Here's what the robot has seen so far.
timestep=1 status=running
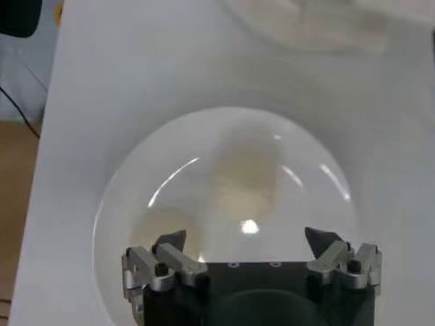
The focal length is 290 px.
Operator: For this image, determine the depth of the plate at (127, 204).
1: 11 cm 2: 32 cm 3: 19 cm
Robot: 2
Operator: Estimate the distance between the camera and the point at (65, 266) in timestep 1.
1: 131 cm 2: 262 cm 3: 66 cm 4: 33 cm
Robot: 4
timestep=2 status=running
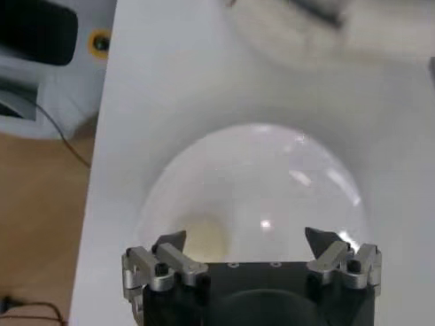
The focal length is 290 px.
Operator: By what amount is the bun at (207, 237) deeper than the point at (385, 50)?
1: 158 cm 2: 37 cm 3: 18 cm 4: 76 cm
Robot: 3
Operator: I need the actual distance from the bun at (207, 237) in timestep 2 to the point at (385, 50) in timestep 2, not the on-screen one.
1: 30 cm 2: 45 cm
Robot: 1
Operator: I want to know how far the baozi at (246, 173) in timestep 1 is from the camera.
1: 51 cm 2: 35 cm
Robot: 2
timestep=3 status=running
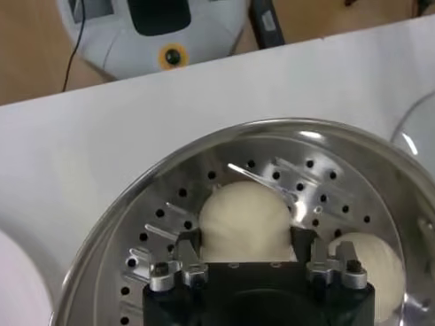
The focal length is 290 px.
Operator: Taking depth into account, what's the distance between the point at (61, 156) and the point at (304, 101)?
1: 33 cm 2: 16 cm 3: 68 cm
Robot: 1
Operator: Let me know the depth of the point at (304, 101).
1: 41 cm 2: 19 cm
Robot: 1
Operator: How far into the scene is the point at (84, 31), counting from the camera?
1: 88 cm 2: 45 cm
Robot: 1
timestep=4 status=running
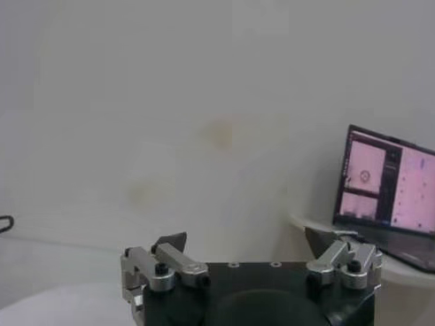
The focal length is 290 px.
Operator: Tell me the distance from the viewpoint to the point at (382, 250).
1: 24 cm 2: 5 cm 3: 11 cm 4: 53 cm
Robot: 4
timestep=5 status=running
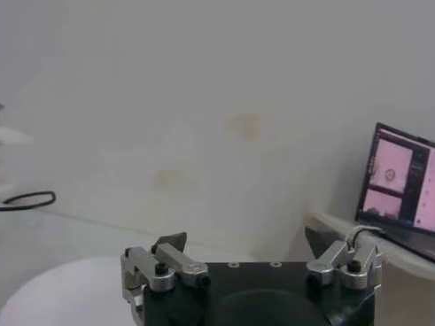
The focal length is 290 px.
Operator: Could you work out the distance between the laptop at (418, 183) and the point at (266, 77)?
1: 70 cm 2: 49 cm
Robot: 2
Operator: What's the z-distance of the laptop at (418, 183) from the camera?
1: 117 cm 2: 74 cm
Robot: 2
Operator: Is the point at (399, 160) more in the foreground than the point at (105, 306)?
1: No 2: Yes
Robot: 1
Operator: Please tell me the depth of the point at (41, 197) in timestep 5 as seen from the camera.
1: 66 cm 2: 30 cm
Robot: 1
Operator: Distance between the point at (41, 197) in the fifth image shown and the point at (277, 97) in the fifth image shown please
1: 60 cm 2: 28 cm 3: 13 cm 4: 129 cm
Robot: 1
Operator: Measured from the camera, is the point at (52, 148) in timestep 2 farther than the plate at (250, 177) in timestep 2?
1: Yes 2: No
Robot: 1
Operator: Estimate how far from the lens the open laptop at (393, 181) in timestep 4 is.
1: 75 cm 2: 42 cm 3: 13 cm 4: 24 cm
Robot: 1
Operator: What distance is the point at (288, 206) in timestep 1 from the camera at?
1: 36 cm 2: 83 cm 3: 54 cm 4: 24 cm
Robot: 1
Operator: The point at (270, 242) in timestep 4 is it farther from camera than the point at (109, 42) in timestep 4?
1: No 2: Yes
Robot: 2
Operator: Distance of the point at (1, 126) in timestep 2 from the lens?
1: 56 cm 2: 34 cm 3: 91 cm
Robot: 3
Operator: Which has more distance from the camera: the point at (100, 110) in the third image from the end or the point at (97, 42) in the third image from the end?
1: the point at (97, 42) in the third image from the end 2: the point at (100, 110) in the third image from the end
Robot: 1
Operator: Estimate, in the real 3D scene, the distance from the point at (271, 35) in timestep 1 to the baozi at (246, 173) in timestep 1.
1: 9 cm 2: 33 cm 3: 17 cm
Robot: 3
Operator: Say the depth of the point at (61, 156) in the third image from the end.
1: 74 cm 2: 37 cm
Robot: 2
